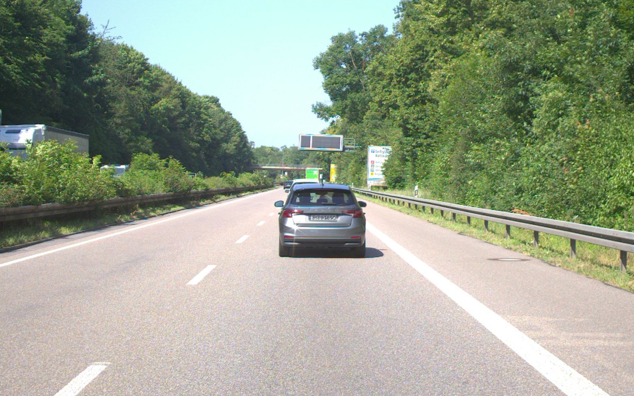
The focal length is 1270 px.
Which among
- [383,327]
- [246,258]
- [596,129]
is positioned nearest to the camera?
[383,327]

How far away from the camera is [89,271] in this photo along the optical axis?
65.2 feet

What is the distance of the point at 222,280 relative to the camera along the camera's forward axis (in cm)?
1877

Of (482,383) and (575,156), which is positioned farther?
(575,156)

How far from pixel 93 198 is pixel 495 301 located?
73.8 feet

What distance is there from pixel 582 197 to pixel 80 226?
13.5m

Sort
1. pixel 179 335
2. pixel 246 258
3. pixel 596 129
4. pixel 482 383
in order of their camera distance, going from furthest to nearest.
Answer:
1. pixel 596 129
2. pixel 246 258
3. pixel 179 335
4. pixel 482 383

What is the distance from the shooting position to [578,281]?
19122 mm

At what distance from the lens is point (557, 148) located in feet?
123

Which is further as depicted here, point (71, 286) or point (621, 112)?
point (621, 112)

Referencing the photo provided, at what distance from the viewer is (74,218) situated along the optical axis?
36703mm

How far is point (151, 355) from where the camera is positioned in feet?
35.4

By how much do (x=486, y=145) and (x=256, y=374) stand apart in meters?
45.4

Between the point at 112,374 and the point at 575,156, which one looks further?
the point at 575,156

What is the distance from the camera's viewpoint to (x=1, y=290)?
1687 centimetres

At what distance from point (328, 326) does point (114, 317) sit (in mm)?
2391

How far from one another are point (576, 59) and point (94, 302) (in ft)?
78.8

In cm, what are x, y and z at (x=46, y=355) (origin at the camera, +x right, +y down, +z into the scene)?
(-230, 133, 1082)

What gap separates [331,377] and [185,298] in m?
6.49

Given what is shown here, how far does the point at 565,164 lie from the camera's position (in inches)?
1402

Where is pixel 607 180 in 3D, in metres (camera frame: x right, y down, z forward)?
(6.70, -0.41, 29.25)

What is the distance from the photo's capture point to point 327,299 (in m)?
16.0

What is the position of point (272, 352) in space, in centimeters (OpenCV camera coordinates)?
(-38, 134, 1106)
